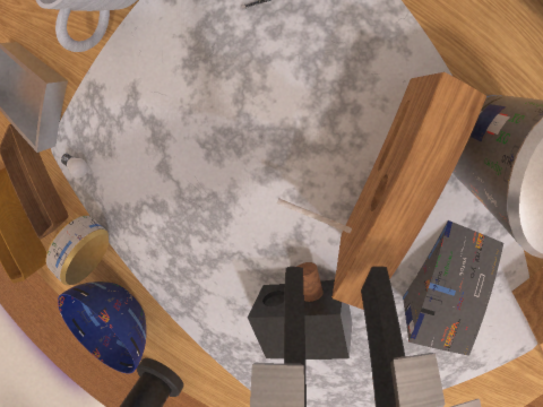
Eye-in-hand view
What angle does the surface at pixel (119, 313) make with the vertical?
Approx. 15°
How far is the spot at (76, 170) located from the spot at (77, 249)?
Approx. 8.7 cm
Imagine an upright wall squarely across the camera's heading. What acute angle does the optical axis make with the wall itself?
Approx. 28°
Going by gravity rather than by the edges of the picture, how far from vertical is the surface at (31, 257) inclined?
Approx. 0°
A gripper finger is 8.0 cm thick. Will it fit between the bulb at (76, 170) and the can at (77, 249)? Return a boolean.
False
